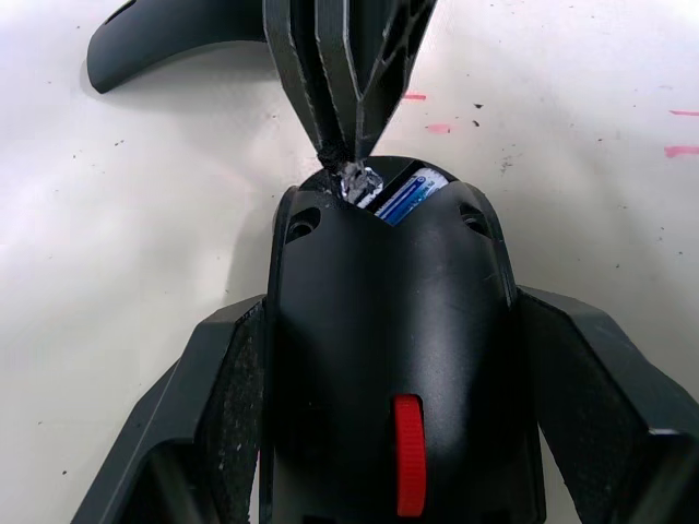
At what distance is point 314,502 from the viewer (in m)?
0.074

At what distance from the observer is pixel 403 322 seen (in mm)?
84

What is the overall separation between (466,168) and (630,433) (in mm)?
103

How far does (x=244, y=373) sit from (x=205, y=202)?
0.268 feet

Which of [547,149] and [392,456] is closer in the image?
[392,456]

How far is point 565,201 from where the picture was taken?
0.135 m

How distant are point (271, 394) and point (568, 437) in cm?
5.3

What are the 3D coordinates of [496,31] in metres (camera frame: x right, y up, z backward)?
(0.063, 0.099, -0.183)

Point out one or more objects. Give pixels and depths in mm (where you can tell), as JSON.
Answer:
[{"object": "tiny clear receiver", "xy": [359, 182]}, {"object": "battery", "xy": [405, 198], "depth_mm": 99}]

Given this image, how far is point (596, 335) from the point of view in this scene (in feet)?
0.215

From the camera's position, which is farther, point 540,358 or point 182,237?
point 182,237

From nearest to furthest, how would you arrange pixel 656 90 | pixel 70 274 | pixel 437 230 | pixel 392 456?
pixel 392 456, pixel 437 230, pixel 70 274, pixel 656 90

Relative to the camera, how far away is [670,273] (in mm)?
119

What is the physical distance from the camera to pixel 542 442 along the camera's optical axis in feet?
0.301

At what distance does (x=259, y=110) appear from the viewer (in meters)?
0.160

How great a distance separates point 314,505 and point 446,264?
52 millimetres

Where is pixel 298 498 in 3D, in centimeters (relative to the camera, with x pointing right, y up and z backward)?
(-0.9, -4.2, -7.5)

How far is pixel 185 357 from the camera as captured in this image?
6.5cm
